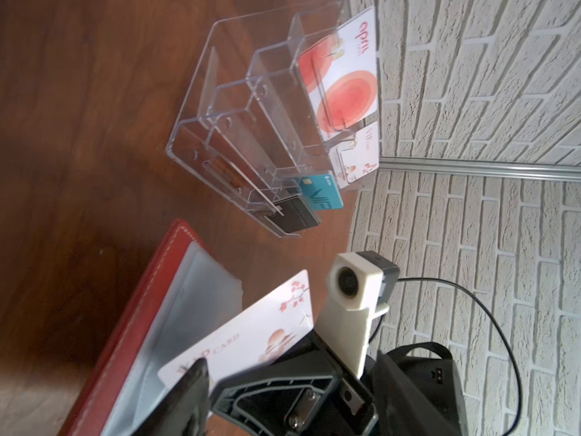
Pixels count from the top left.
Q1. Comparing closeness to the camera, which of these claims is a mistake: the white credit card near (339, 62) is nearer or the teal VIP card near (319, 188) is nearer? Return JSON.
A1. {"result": "the teal VIP card is nearer"}

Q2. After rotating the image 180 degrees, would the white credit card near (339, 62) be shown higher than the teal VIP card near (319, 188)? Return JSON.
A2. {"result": "no"}

